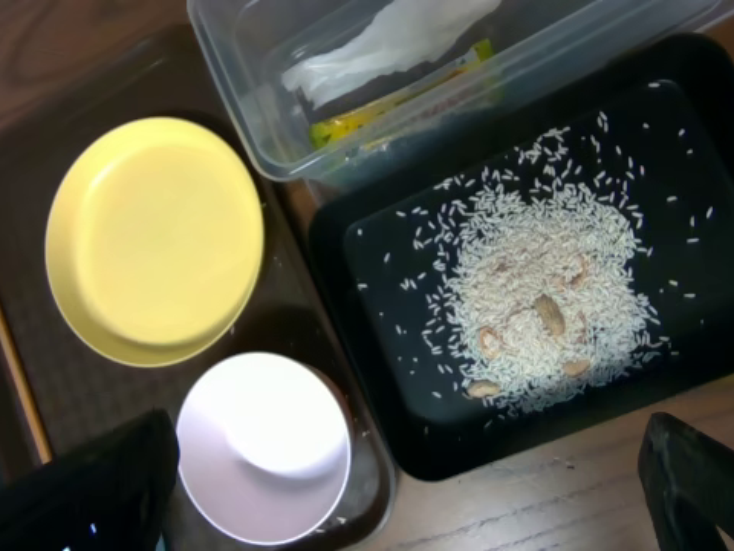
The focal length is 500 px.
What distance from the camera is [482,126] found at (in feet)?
1.062

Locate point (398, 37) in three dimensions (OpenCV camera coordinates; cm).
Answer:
(2.1, -15.7, 32.6)

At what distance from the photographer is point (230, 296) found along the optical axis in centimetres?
37.6

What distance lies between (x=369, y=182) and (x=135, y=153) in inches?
7.74

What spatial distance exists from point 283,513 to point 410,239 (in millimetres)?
204

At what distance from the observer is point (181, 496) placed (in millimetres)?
385

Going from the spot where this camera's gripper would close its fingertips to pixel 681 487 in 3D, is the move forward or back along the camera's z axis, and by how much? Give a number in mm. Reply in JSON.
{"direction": "back", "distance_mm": 17}

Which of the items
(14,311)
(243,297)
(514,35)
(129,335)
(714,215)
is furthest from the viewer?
(14,311)

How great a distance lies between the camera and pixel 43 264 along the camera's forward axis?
427 mm

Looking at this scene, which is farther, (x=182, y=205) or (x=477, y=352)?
(x=182, y=205)

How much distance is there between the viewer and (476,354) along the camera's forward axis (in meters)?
0.328

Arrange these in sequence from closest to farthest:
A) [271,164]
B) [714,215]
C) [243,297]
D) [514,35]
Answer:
[271,164], [714,215], [514,35], [243,297]

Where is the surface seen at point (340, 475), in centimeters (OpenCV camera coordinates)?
(-1.7, 12.9, 32.2)

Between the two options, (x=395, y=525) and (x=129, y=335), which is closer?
(x=395, y=525)

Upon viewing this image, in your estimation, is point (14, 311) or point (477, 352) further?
point (14, 311)

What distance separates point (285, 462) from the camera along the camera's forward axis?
35.8 centimetres

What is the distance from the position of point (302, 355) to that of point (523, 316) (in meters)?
0.159

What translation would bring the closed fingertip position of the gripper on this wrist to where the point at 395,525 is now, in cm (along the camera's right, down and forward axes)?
(1.3, 13.8, 24.7)

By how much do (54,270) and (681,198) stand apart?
456 millimetres

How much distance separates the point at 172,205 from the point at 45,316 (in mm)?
146

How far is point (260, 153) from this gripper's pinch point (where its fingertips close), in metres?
0.207

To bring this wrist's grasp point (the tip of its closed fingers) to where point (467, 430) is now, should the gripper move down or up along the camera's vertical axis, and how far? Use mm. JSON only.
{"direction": "down", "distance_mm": 70}

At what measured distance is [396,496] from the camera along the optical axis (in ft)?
1.114

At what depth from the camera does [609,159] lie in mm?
311

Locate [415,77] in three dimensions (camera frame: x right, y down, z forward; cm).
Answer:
(3.4, -13.6, 33.7)

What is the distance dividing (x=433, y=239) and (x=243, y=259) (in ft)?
0.463

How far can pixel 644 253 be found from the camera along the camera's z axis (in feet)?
0.992
